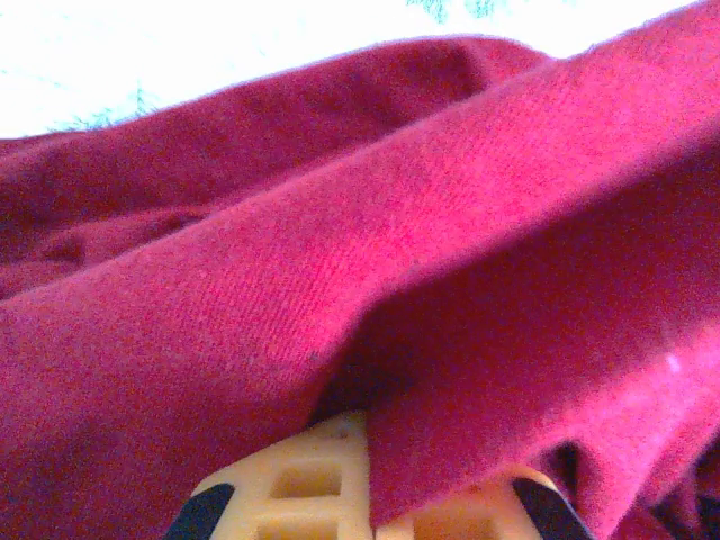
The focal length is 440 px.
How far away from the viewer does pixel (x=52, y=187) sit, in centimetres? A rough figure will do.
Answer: 14
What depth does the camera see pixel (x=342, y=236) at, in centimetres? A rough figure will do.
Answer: 6
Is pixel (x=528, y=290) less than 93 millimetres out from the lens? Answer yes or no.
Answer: yes
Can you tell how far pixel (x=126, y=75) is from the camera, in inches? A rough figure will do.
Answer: 7
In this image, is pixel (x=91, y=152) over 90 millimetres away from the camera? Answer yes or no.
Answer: yes
